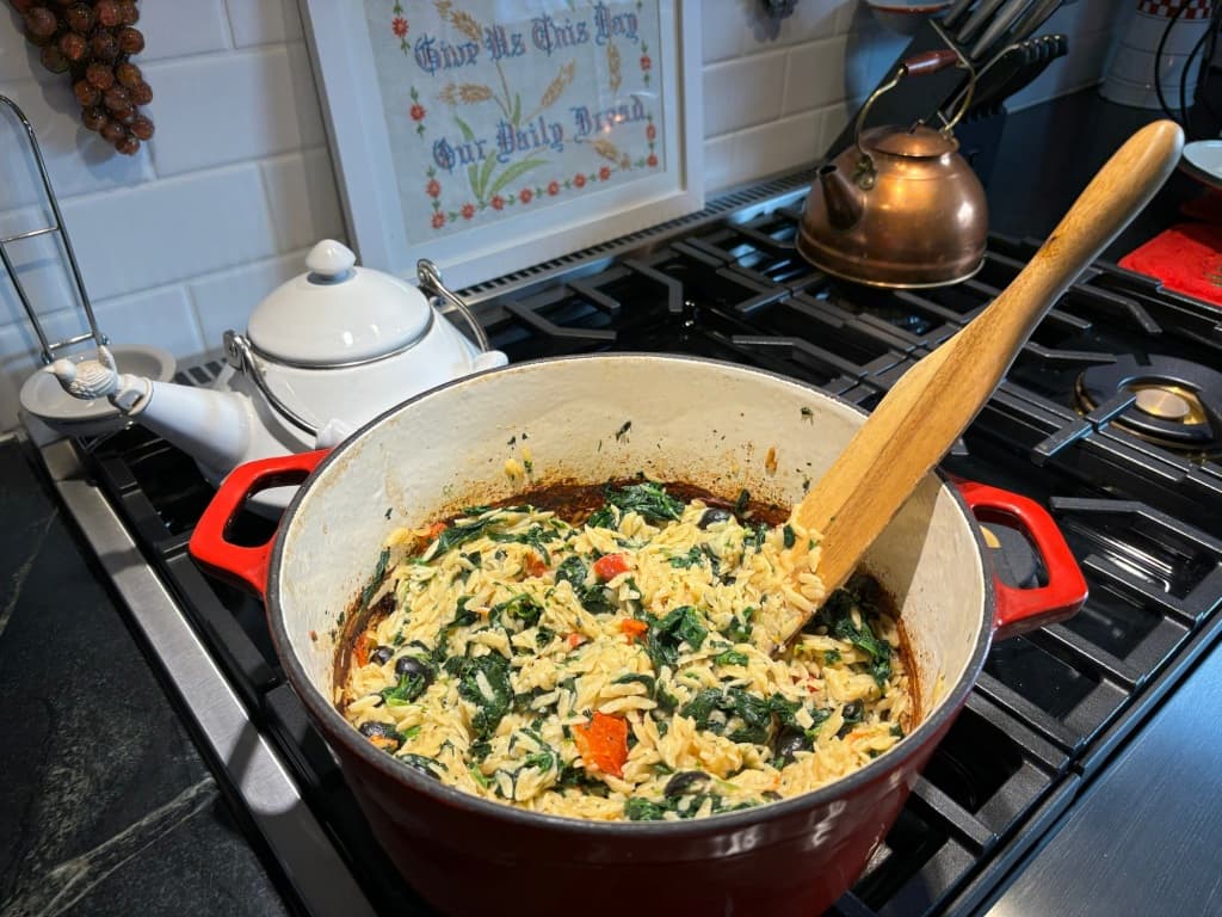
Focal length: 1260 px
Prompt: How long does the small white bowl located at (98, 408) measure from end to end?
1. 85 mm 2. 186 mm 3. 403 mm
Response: 1

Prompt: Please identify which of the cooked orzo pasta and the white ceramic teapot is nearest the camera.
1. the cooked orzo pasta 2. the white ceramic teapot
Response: 1

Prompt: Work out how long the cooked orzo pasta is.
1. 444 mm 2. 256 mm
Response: 2

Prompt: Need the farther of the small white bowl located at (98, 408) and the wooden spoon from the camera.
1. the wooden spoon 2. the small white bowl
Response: 2

